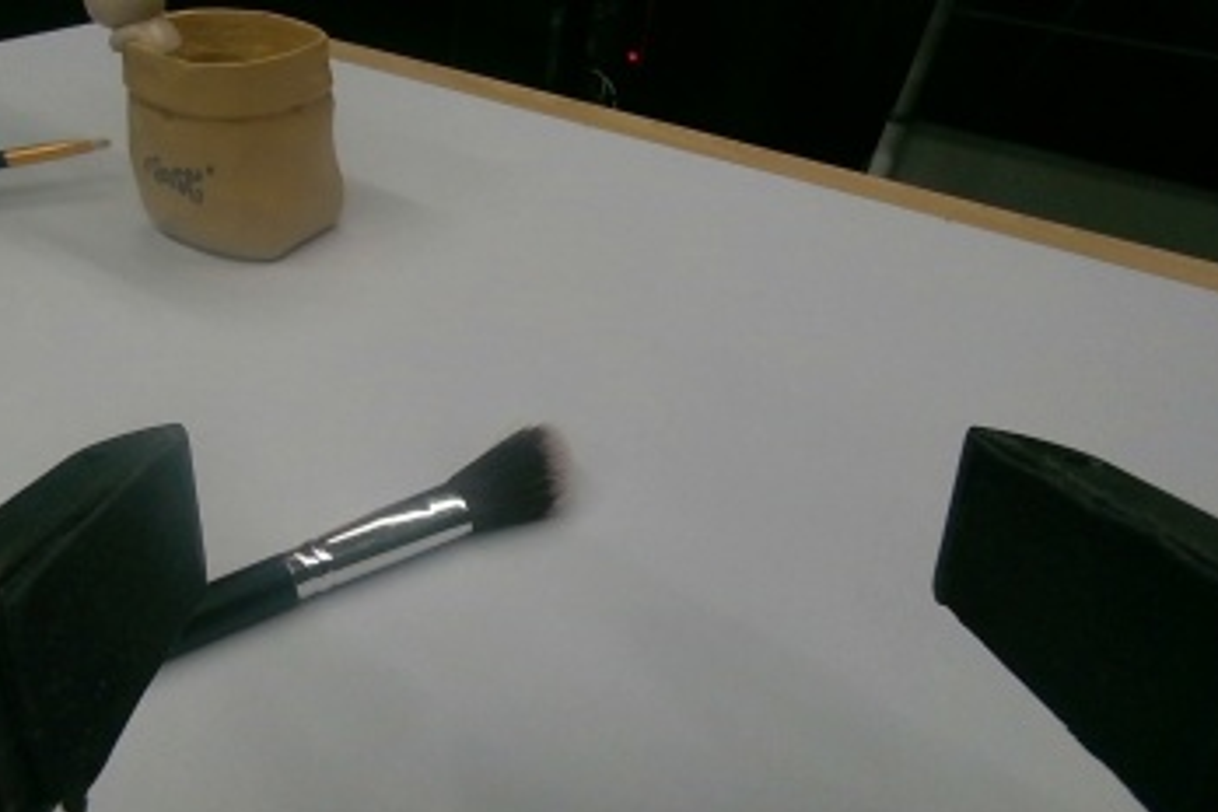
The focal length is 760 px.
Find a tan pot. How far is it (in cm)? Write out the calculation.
Location: (229, 96)
Edge pixels: (129, 143), (332, 125)
Size in pixels = √((332 − 129)² + (143 − 125)²) = 204 px
Real size ≈ 7.8 cm
Distance from the camera = focal length × real size ÷ size in pixels = 760 × 7.8 ÷ 204 = 29.1 cm
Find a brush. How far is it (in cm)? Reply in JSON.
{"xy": [502, 495], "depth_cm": 19.5}
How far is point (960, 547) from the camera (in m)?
0.087
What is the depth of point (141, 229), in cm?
32.4
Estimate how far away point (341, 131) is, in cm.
42.0
